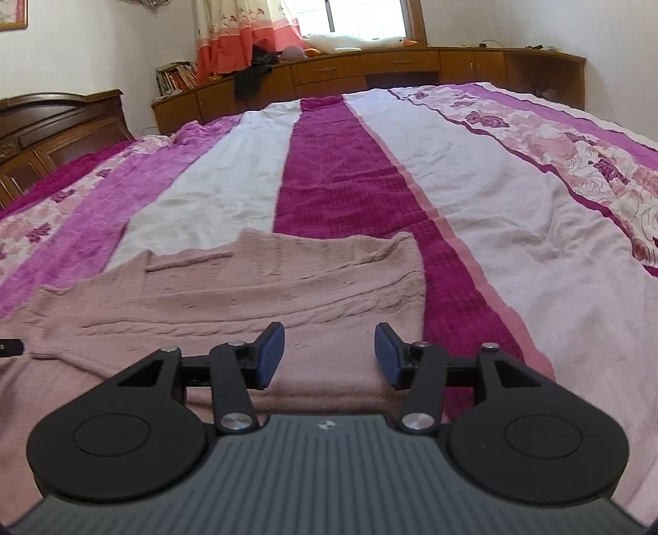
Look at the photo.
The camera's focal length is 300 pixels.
Q: What is the depth value of the blanket at pixel (329,173)? Answer in centimeters.
A: The blanket at pixel (329,173) sits 47.0 centimeters from the camera.
Q: Tell me how far into the scene the point at (93,138) sits, measured from the camera. Answer in centimeters.
A: The point at (93,138) appears at a camera distance of 123.5 centimeters.
Q: how far away is the point at (428,34) from the blanket at pixel (329,173)
Answer in centimeters.
A: The vector from the blanket at pixel (329,173) to the point at (428,34) has a length of 265.1 centimeters.
Q: Tell me whether the point at (428,34) is closer to the camera than the point at (419,287).
A: No
Q: How far from the camera would you say the point at (369,388) is? Answer in centimeters.
A: In camera coordinates, the point at (369,388) has a depth of 14.4 centimeters.
